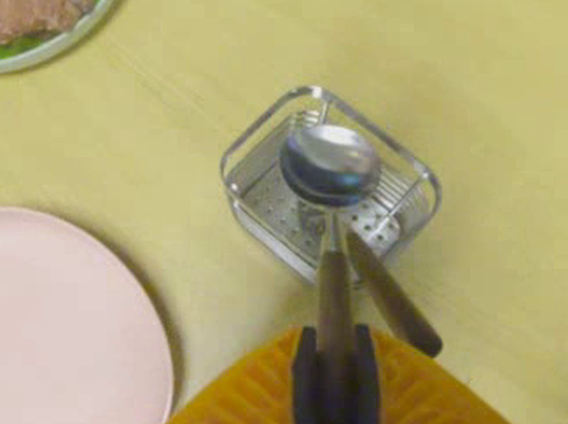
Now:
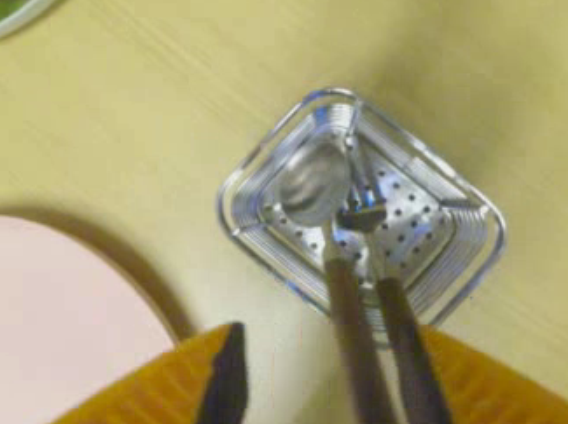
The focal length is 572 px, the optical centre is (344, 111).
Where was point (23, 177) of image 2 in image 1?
[28, 186]
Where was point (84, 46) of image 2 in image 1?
[95, 83]
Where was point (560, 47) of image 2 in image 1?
[484, 99]
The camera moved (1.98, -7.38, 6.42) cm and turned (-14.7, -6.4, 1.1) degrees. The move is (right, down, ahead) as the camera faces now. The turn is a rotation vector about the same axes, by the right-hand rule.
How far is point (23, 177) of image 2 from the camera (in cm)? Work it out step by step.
Same point in image 1: (28, 186)
Lens distortion: too large to triangulate
Depth by eye ~ 30.1 cm
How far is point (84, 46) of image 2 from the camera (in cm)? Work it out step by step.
Same point in image 1: (95, 83)
Lens distortion: too large to triangulate
Depth by eye ~ 32.0 cm
